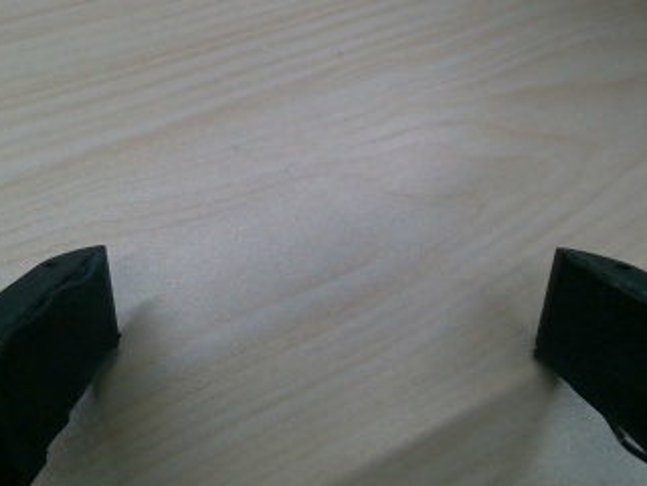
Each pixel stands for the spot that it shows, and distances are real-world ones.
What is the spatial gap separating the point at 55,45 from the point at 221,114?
2.44 inches

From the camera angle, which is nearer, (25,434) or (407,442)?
(25,434)

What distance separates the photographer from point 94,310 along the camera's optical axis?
7.4cm

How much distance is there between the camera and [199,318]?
0.097 m

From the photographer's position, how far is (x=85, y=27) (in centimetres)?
13.6

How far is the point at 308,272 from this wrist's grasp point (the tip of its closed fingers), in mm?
11

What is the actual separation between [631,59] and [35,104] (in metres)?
0.180

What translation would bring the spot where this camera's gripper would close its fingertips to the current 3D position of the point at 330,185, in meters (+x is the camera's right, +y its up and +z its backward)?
(0.002, 0.022, 0.000)

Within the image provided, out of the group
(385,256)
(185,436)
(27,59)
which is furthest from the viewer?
(27,59)

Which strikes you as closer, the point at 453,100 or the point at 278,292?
the point at 278,292

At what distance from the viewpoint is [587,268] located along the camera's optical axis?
0.078m

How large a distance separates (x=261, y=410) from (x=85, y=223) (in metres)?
0.063

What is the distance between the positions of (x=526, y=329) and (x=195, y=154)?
9.2 centimetres

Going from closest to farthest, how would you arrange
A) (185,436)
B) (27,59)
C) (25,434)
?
(25,434), (185,436), (27,59)

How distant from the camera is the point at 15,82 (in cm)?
12.4

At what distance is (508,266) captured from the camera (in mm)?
108

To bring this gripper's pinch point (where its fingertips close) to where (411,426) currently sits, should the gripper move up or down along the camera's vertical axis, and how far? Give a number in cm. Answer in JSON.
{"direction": "down", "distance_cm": 2.9}

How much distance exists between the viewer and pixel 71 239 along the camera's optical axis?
103 mm

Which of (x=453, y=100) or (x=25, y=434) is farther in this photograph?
(x=453, y=100)

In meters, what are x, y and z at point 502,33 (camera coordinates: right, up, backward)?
(0.057, 0.067, -0.144)

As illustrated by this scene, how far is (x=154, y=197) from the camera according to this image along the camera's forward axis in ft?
0.359

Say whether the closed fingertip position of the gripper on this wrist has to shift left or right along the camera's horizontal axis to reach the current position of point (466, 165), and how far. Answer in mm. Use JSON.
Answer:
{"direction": "right", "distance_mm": 38}

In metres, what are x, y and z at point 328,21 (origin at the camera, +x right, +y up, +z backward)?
(0.001, 0.072, -0.143)

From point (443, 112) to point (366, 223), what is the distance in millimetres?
44

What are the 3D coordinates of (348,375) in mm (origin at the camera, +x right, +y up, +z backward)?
(5, -28, -94)

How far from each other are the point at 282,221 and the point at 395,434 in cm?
5.4

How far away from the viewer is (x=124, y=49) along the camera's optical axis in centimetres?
13.2
